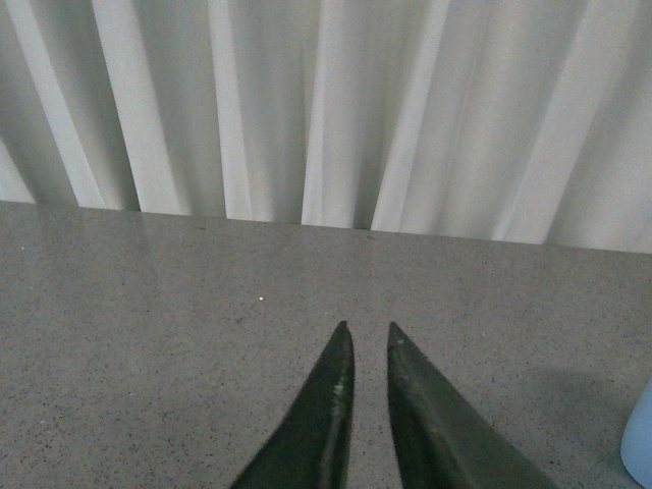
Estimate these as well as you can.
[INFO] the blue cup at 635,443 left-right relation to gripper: right
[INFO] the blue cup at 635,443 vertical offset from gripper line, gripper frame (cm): 23.3 down
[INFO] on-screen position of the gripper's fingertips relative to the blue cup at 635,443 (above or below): above
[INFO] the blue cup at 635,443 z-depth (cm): 33.1
